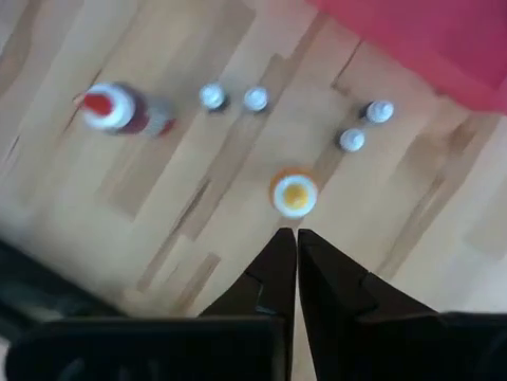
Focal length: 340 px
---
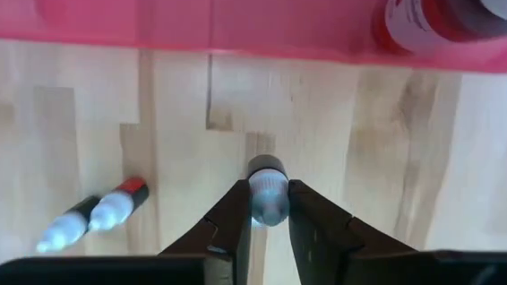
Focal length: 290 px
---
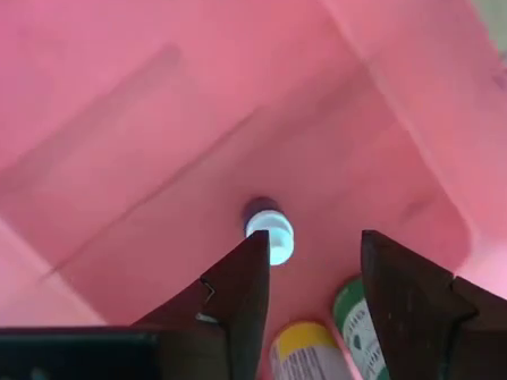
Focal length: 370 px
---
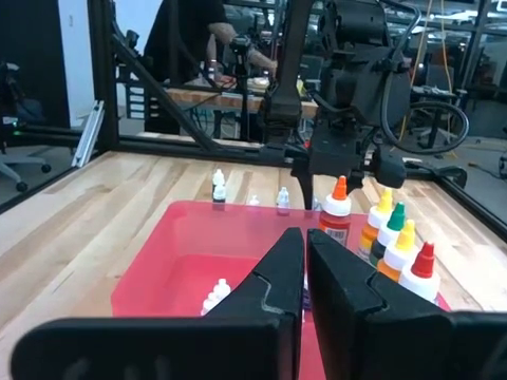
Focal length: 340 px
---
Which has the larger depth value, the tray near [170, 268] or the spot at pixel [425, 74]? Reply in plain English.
My answer is the spot at pixel [425, 74].
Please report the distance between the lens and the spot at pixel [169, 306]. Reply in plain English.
The depth is 33.6 centimetres.
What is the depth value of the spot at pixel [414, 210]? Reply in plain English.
That's 58.9 centimetres.
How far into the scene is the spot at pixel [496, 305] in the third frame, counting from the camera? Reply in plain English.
Roughly 5.9 centimetres.
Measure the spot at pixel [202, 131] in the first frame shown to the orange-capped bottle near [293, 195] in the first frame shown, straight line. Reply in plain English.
That's roughly 13.5 centimetres.
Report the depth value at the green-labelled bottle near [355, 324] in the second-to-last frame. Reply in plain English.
Approximately 15.0 centimetres.
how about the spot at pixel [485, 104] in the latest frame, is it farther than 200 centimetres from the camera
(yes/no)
Yes
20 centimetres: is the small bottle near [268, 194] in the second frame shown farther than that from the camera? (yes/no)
No
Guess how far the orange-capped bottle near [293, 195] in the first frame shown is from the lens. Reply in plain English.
20.8 centimetres, roughly.
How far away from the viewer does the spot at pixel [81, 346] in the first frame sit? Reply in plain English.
Somewhere near 3.6 centimetres.
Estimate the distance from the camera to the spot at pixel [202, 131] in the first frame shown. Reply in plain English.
Approximately 31.0 centimetres.
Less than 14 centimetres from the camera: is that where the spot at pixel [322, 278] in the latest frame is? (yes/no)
Yes
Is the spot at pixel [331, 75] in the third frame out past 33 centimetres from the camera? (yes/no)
No
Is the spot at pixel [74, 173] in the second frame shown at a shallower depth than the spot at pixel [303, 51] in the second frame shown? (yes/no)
No
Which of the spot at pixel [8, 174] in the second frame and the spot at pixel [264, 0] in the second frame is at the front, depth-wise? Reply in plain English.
The spot at pixel [264, 0] in the second frame is in front.
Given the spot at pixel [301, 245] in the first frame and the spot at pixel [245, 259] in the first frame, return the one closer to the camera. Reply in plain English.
The spot at pixel [301, 245] in the first frame is closest.
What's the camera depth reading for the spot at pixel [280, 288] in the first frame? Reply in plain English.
Depth: 6.8 centimetres.
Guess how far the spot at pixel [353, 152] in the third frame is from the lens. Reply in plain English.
16.8 centimetres or so.
